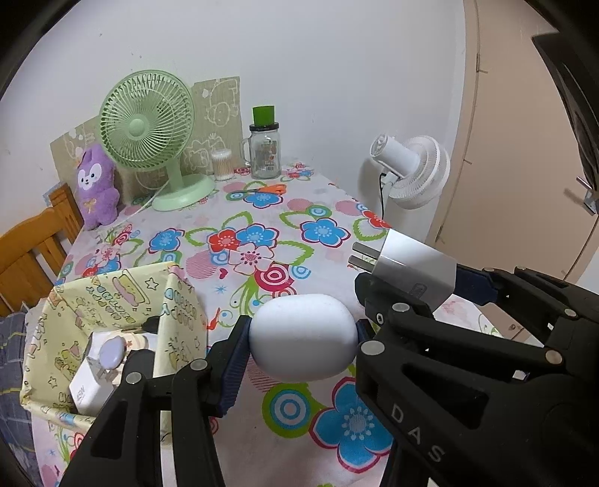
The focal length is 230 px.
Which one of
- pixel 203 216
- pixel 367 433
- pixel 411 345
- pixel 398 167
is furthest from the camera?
pixel 398 167

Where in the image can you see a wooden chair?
(30, 247)

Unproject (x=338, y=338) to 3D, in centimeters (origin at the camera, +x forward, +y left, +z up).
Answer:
(10.2, -1.7, -3.5)

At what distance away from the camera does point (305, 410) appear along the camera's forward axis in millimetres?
182

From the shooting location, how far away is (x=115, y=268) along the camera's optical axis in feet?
1.043

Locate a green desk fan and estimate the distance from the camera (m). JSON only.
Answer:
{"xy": [150, 127], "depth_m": 0.293}

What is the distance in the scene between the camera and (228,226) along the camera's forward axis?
39.8 cm

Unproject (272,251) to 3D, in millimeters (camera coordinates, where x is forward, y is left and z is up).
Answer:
(346, 44, 16)

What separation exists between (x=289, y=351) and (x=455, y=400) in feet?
0.241

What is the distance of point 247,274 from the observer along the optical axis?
311 mm

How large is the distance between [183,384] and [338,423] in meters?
0.170

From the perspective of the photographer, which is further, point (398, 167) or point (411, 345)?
point (398, 167)

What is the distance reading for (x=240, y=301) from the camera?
27.8 cm

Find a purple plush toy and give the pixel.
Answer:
(94,187)

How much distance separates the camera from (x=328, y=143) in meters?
0.707

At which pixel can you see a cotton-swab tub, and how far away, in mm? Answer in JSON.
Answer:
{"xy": [223, 162], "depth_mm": 534}

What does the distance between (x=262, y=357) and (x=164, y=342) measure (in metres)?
0.085

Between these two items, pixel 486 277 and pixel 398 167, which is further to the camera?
pixel 398 167

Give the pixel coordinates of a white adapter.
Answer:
[92,386]

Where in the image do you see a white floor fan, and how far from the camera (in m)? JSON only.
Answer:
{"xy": [416, 172], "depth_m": 0.659}

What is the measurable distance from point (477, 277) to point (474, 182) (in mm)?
1159

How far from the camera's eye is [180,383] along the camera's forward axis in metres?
0.060

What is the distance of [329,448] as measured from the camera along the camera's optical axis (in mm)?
153
